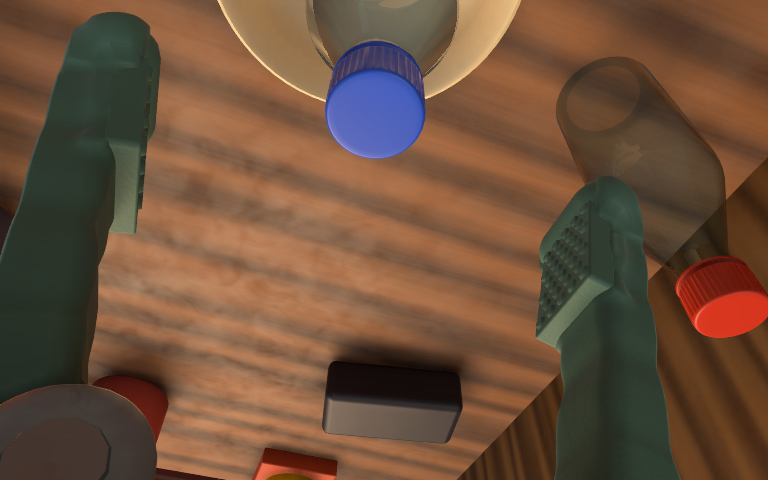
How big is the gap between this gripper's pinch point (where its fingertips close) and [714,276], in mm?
155

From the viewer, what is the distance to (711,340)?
59.7 centimetres

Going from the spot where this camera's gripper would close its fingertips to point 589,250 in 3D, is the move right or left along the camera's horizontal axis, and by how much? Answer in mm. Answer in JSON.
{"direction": "right", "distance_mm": 45}

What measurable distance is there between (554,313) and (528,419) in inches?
33.94

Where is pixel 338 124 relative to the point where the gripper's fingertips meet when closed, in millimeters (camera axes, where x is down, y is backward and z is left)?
(-10, -18, 10)

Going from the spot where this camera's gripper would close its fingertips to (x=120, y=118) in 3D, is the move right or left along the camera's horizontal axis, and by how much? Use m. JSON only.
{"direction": "left", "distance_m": 0.043}

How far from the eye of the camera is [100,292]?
0.475m

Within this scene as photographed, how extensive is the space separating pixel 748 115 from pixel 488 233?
0.607ft

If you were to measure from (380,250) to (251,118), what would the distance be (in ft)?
0.471

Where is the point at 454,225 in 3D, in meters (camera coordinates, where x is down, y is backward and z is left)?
(-0.011, -0.417, -0.054)

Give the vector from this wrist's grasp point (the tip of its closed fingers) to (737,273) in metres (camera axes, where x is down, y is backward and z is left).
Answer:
(0.035, -0.075, -0.137)

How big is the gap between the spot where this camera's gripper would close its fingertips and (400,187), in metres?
0.262

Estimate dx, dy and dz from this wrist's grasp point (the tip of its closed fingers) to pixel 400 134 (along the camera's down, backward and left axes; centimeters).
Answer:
(-0.8, -2.0, -0.7)

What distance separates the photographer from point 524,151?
37.3 cm

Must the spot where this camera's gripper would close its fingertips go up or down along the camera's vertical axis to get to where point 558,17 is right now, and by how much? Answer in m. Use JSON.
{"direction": "up", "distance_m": 0.106}

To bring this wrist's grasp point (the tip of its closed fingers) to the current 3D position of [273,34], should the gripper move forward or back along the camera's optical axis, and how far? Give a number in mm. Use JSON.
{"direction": "forward", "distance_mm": 156}

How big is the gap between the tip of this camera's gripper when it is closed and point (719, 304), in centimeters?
15.6

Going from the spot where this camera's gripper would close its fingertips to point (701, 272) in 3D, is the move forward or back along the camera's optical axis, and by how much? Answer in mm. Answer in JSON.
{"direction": "forward", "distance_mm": 81}

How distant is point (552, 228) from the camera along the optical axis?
14.2 cm

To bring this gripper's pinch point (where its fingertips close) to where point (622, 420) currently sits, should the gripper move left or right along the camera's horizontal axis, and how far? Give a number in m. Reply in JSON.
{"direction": "right", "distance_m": 0.039}
